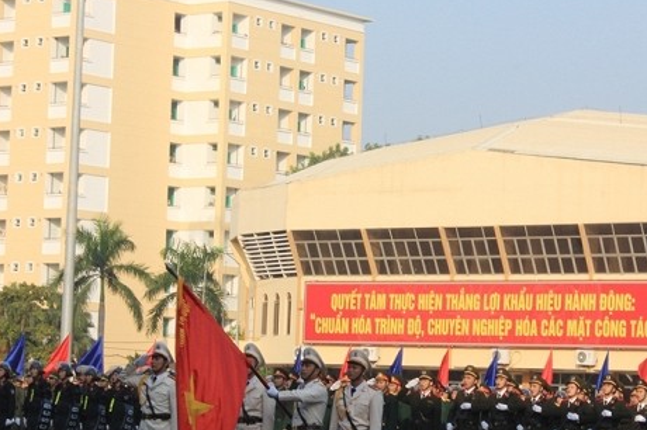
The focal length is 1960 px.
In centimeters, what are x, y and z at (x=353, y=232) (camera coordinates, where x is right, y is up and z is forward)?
(112, -65, 7268)

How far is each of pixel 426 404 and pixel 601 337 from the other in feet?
127

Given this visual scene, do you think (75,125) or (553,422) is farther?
(75,125)

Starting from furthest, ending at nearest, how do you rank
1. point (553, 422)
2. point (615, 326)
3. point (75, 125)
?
point (615, 326)
point (75, 125)
point (553, 422)

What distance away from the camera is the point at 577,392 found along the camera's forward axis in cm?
2758

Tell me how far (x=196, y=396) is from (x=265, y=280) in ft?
194

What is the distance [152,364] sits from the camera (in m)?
19.7

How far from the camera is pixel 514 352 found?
2711 inches

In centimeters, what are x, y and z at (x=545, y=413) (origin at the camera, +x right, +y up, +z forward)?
(314, -282, 2763)

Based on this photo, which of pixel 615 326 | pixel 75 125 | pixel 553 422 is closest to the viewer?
pixel 553 422

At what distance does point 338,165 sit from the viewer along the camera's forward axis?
78156mm

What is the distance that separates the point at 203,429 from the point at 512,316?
51452 millimetres

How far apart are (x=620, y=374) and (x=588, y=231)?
16.5 ft

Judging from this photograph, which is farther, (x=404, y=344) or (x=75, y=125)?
(x=404, y=344)

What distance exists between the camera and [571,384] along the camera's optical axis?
1087 inches

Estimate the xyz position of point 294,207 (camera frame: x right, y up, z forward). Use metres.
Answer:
(-1.09, 0.29, 73.97)

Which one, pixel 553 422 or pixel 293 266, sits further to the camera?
pixel 293 266

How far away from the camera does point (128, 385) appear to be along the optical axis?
3076cm

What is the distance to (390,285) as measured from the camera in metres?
72.1

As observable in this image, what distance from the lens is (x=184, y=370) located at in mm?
18234

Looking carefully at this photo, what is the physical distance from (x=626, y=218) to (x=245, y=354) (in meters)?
47.8

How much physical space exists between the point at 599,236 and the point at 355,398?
49.1 metres

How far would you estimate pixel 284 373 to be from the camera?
2369cm
